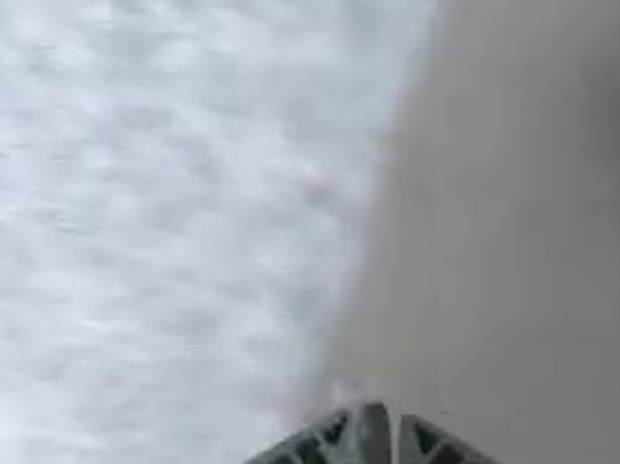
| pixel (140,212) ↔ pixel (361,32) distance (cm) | 7.7 |
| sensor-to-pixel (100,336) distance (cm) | 28.5 |
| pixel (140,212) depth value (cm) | 28.4 |
